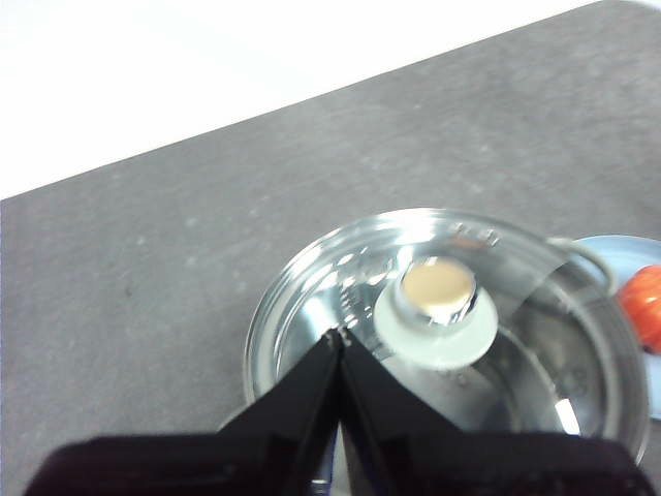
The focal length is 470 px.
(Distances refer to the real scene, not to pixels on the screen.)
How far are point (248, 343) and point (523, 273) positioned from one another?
0.20 meters

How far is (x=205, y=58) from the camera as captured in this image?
0.69 m

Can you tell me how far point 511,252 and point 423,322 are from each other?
0.440ft

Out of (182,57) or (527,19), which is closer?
(182,57)

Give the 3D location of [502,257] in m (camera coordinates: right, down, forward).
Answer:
(0.122, 0.007, 0.350)

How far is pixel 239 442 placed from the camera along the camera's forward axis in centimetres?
5.6

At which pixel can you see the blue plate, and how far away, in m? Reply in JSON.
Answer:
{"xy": [624, 252], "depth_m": 0.496}

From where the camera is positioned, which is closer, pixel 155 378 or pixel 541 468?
pixel 541 468

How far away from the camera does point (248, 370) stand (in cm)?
29.8

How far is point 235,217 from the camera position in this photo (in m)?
0.61

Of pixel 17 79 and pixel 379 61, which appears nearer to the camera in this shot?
pixel 17 79

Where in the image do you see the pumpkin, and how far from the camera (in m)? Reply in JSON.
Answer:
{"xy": [641, 306], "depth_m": 0.399}

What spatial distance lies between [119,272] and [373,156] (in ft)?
1.21

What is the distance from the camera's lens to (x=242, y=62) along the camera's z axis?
717 mm

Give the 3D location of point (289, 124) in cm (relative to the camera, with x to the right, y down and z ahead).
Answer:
(-7.9, -20.2, 76.2)

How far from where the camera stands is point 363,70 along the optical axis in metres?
0.82

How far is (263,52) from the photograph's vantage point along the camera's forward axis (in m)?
0.72

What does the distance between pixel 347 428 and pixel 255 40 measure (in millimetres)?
704

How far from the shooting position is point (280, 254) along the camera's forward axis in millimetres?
560
